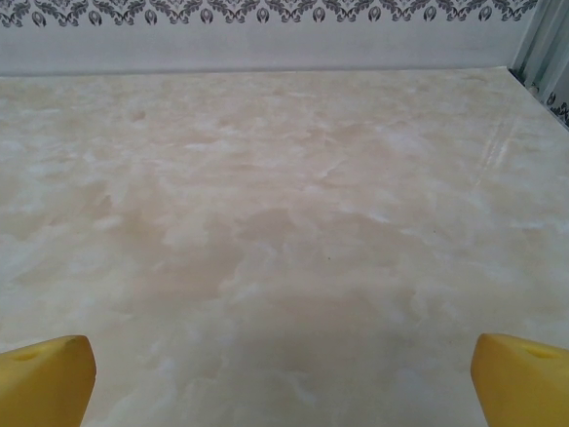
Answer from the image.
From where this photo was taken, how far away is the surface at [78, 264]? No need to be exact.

From the viewpoint of this photo, the surface at [78, 264] is 22 cm away.

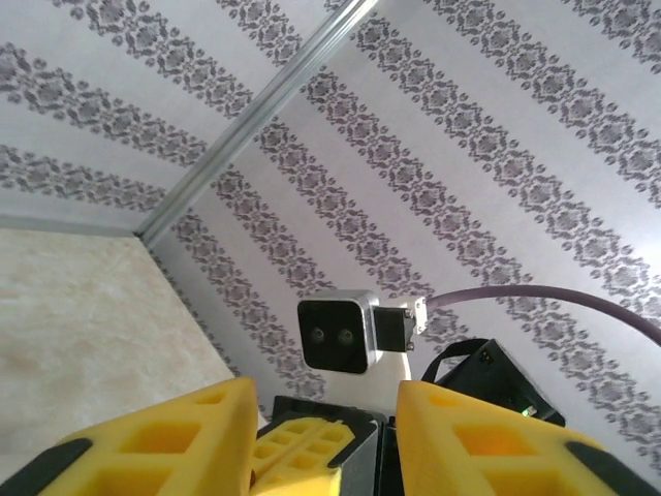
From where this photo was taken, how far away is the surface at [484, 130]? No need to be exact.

From the viewpoint of this photo, the surface at [484, 130] is 69 cm away.

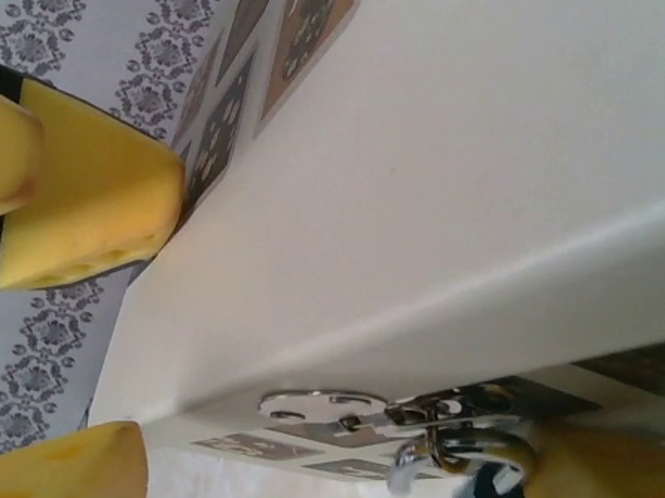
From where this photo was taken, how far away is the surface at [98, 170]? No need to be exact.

From the viewpoint of this photo, the surface at [98, 170] is 14 cm away.

